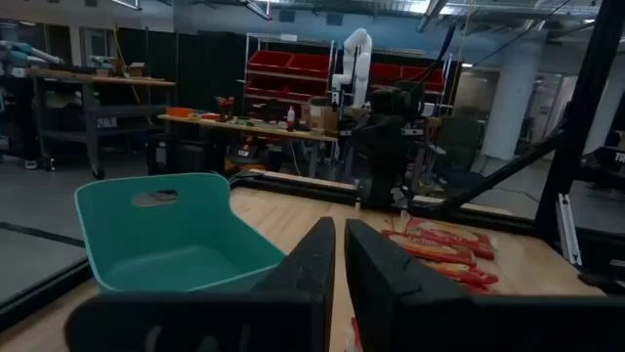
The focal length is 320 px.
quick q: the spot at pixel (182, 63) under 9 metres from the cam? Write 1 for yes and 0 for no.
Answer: 1
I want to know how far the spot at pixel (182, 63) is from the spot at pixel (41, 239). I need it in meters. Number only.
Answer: 2.52
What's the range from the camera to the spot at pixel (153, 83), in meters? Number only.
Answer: 3.56
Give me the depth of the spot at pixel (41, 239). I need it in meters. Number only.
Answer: 2.07
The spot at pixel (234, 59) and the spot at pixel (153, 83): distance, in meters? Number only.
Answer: 0.97
